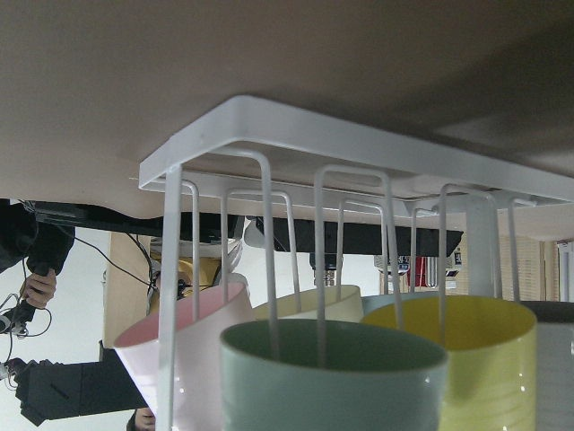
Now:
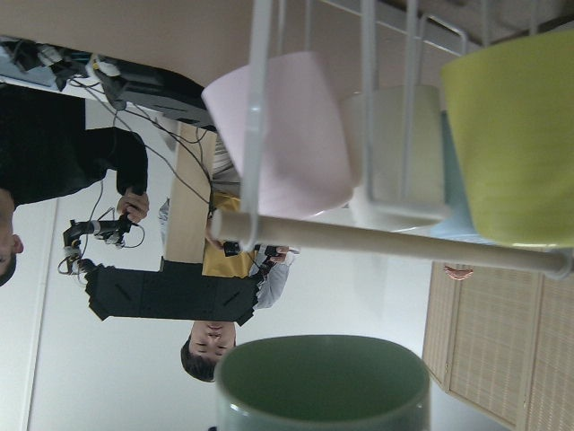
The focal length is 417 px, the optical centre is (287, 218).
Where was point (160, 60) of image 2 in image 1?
[78, 201]
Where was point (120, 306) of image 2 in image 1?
[57, 407]
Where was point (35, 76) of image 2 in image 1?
out of view
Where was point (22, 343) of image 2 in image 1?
out of view
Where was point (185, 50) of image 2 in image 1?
[104, 199]
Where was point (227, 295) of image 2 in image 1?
hidden
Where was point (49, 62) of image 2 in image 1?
out of view
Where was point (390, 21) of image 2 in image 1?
[308, 204]
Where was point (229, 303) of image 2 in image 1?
hidden
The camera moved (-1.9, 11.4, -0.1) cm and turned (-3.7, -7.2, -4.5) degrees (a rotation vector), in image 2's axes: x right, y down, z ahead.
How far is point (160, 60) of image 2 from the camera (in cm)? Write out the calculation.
Match in image 1: (78, 201)
Lens distortion: small
Without the rotation = (78, 201) rotated by (3.7, 7.2, 4.5) degrees = (142, 162)
Disparity in y = 162 − 60 = 102 px
Pixels from centre = 162 − 218 = -56 px
Depth = (focal length × move down − pixels from centre × move ahead) ÷ disparity = (417 × 11.4 − (-56) × (-0.1)) ÷ 102 = (4753.8 − 5.6) ÷ 102 = 4748.2 ÷ 102 = 46.6 cm
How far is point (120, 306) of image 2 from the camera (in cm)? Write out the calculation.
Match in image 1: (57, 407)
Lens distortion: small
Without the rotation = (57, 407) rotated by (3.7, 7.2, 4.5) degrees = (114, 351)
Disparity in y = 351 − 306 = 45 px
Pixels from centre = 351 − 218 = 133 px
Depth = (focal length × move down − pixels from centre × move ahead) ÷ disparity = (417 × 11.4 − 133 × (-0.1)) ÷ 45 = (4753.8 − (-13.3)) ÷ 45 = 4767.1 ÷ 45 = 105.9 cm
